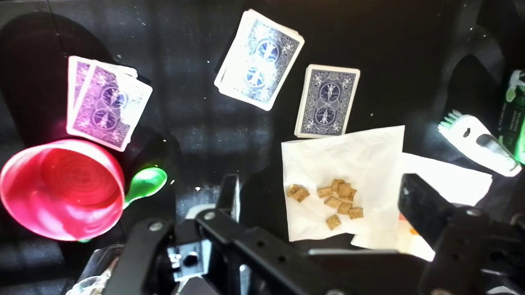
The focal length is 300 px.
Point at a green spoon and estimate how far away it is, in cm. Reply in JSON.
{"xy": [147, 183], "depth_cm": 37.2}
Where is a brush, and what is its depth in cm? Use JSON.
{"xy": [480, 143], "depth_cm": 37.6}
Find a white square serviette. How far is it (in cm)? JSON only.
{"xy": [368, 151], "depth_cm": 40.6}
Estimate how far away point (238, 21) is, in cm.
32.2
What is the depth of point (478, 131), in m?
0.371
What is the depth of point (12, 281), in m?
0.418
